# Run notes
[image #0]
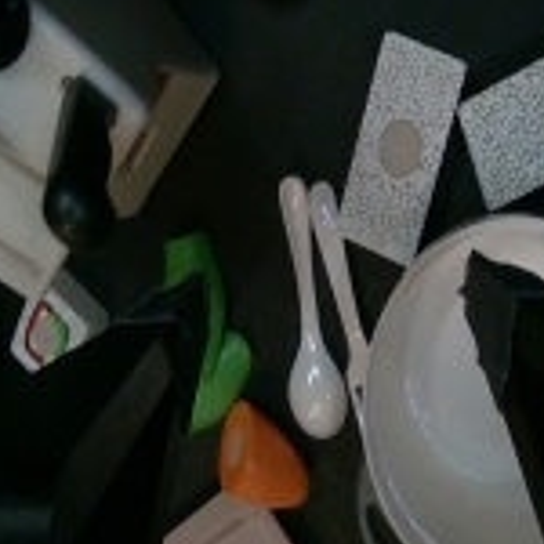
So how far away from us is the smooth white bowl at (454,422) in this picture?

about 26.8 cm

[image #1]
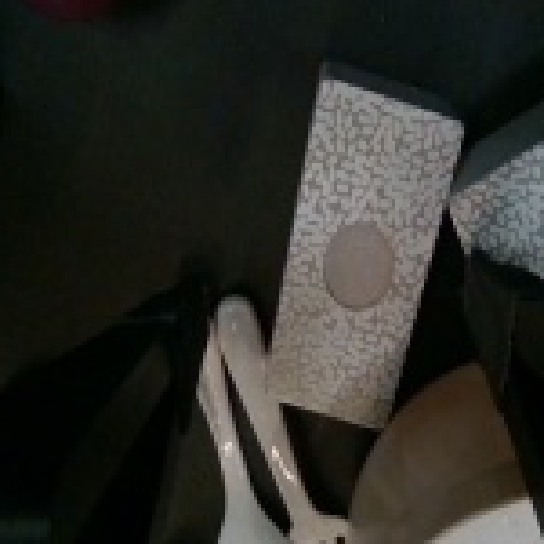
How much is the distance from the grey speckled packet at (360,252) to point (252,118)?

about 4.3 cm

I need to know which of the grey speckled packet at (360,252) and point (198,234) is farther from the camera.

point (198,234)

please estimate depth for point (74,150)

about 17.1 cm

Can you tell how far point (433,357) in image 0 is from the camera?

about 26.8 cm

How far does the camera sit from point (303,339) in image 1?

about 15.7 cm

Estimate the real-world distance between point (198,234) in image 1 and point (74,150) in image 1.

about 4.1 cm

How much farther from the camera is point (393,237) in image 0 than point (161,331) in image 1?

13.6 cm

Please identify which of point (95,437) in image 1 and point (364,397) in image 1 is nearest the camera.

point (95,437) in image 1

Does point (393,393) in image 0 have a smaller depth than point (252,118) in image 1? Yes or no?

no

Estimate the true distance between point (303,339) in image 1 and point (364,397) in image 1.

about 2.2 cm

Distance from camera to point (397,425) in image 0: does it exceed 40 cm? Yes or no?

no

